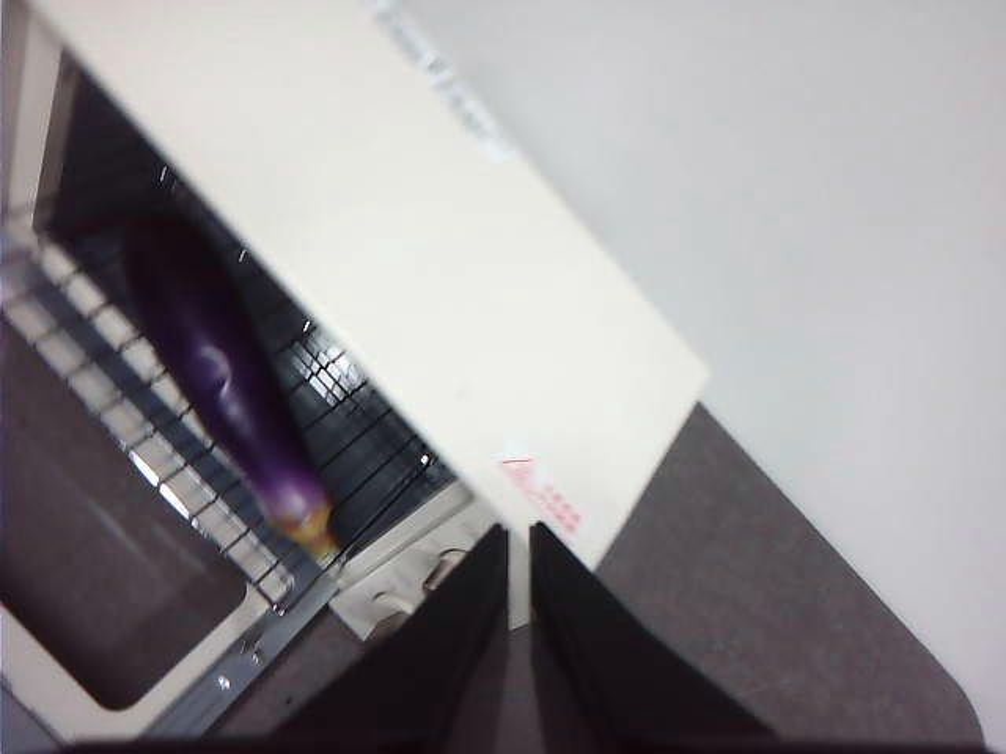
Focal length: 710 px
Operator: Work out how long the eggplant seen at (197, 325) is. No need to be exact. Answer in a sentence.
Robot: The object referred to as the eggplant seen at (197, 325) is roughly 199 mm long.
